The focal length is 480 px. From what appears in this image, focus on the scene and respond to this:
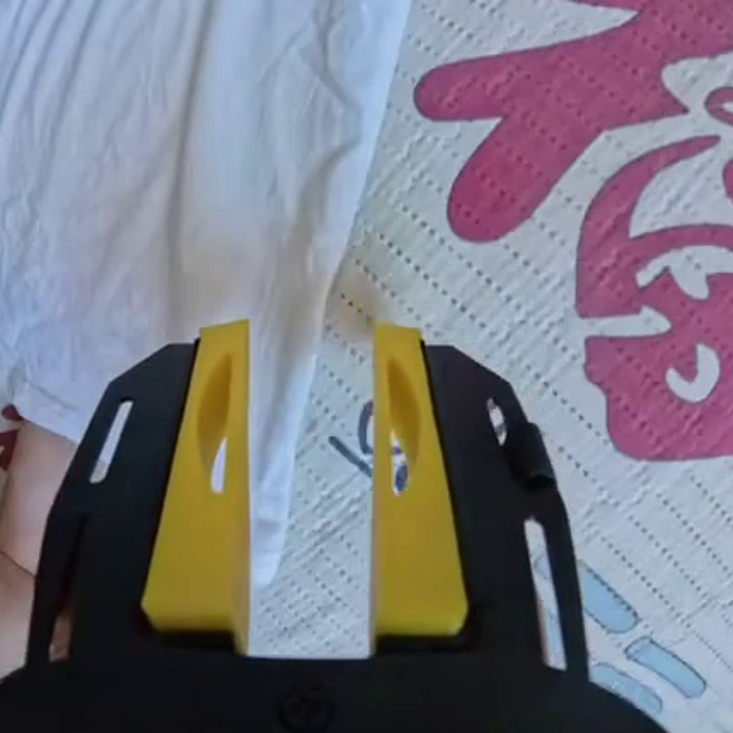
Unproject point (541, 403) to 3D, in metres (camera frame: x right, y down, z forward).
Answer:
(0.057, 0.012, 0.153)

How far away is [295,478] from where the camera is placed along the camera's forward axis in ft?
0.619

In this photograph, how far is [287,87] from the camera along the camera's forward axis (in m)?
0.158

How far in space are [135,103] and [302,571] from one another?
22.1 cm

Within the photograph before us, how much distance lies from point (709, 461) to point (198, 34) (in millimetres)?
253

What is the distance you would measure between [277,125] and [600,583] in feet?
0.677

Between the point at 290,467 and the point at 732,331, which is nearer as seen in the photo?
the point at 732,331

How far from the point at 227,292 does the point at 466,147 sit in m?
0.103

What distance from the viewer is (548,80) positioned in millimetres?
134

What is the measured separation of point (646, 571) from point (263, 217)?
0.193 metres

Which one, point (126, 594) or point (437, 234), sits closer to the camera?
point (126, 594)

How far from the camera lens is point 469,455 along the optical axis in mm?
83

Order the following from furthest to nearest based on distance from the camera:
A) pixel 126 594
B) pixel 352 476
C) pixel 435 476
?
pixel 352 476 > pixel 435 476 > pixel 126 594

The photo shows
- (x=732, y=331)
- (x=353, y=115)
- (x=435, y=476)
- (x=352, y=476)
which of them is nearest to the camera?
(x=435, y=476)

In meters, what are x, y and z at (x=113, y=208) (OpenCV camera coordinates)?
(-0.115, -0.072, 0.191)

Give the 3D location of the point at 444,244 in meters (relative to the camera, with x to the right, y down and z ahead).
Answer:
(0.026, -0.040, 0.153)

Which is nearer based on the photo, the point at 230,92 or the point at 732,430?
the point at 732,430

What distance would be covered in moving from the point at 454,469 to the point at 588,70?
13.5cm

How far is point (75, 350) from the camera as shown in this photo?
0.740ft

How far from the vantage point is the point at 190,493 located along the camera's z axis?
73 millimetres

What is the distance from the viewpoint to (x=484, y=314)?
6.05 inches

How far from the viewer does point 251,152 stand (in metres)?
0.166

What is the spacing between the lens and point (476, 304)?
0.504 feet
